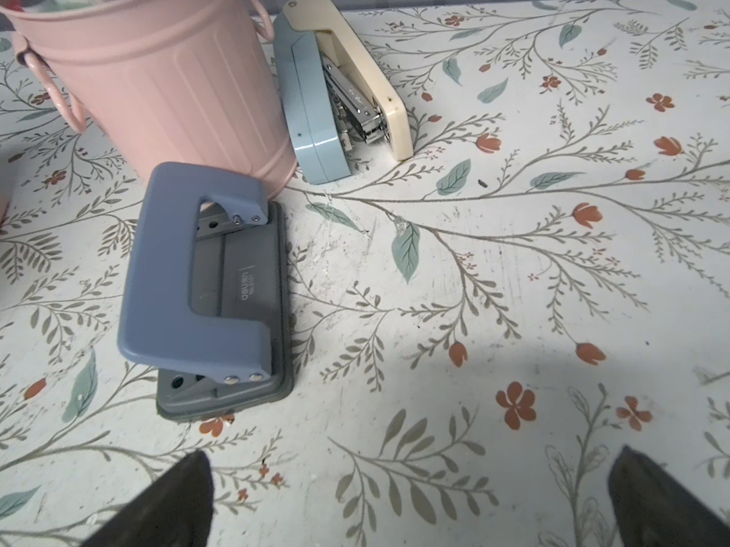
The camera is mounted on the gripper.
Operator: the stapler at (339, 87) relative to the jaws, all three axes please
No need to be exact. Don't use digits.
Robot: Left five centimetres, up five centimetres and forward twenty-one centimetres
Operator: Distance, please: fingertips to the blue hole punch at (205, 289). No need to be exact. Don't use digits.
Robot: Fifteen centimetres
